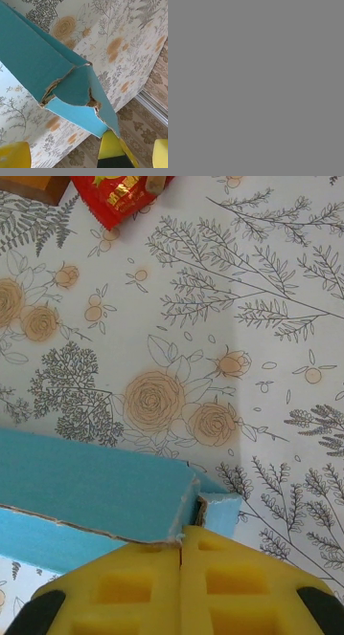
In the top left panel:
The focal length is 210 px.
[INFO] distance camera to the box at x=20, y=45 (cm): 13.3
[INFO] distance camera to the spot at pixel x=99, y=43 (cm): 39.0
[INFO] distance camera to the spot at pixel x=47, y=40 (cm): 13.6
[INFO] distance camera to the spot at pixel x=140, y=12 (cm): 41.8
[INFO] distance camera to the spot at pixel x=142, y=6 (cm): 40.4
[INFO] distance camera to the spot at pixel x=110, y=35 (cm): 39.9
